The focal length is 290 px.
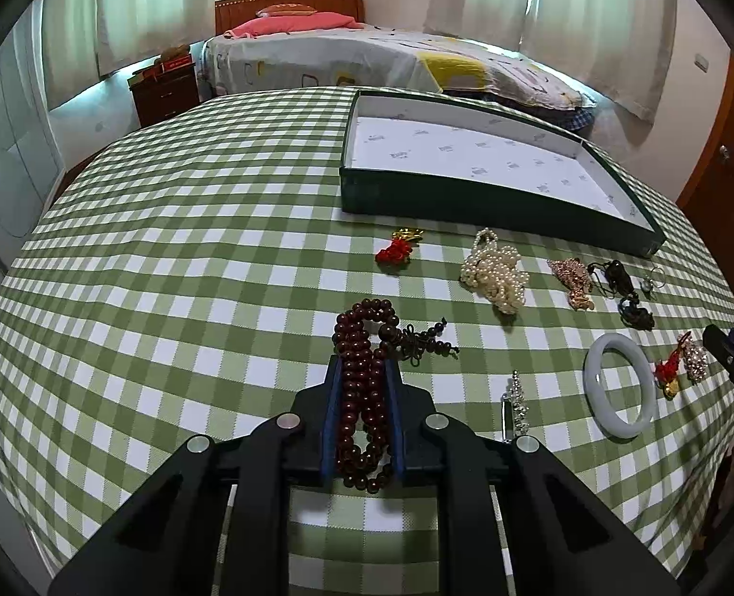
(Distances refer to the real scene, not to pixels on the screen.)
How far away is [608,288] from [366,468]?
21.5cm

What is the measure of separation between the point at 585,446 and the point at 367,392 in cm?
12.0

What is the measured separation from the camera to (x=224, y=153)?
25.0cm

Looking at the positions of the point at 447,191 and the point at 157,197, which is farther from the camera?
the point at 157,197

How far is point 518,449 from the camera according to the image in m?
0.06

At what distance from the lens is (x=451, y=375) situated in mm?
131

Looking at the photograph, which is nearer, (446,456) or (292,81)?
(446,456)

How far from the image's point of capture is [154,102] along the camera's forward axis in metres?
1.20

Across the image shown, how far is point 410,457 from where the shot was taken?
0.07 metres

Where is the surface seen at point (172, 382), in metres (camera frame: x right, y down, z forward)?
(-0.095, 0.042, 0.117)

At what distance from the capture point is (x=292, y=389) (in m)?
0.12

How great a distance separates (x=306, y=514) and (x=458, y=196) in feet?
0.63

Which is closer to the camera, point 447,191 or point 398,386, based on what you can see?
point 398,386

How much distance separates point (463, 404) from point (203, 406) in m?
0.12

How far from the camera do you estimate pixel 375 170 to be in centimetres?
16.5

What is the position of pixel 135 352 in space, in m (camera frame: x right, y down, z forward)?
(-0.126, 0.030, 0.123)

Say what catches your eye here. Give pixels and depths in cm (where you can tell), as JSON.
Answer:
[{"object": "small red charm", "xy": [398, 250], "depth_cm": 16.4}, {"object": "dark red bead bracelet", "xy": [364, 391]}, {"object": "green checked table", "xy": [173, 281], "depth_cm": 15.2}]

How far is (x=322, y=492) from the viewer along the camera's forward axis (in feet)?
0.32
